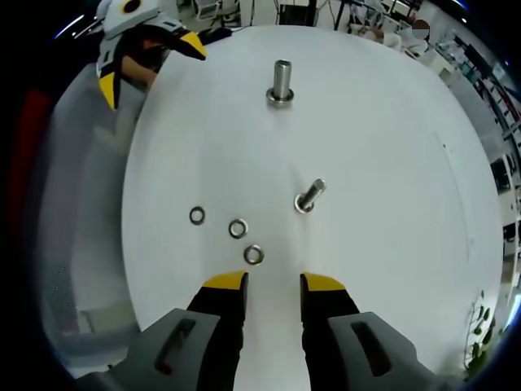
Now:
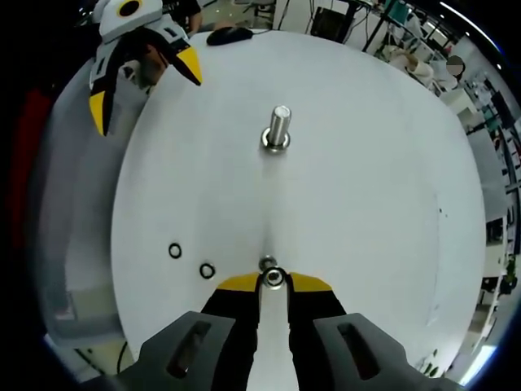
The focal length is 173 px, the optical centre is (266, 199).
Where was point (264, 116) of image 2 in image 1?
[262, 84]
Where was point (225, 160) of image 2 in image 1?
[235, 120]
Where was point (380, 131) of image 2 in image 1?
[367, 84]
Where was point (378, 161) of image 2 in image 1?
[374, 106]
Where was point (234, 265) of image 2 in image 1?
[266, 215]
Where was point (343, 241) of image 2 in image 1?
[368, 172]
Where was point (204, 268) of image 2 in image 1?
[234, 226]
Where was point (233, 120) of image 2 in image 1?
[235, 91]
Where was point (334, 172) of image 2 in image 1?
[339, 116]
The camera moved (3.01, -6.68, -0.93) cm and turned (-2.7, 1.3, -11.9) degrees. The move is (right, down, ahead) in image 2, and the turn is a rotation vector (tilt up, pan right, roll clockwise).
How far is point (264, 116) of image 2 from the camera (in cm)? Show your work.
Same point in image 1: (262, 84)
Lens distortion: too large to triangulate
Depth ≈ 22.3 cm
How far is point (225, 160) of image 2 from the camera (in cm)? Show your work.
Same point in image 1: (235, 120)
Lens distortion: too large to triangulate
Depth ≈ 20.5 cm
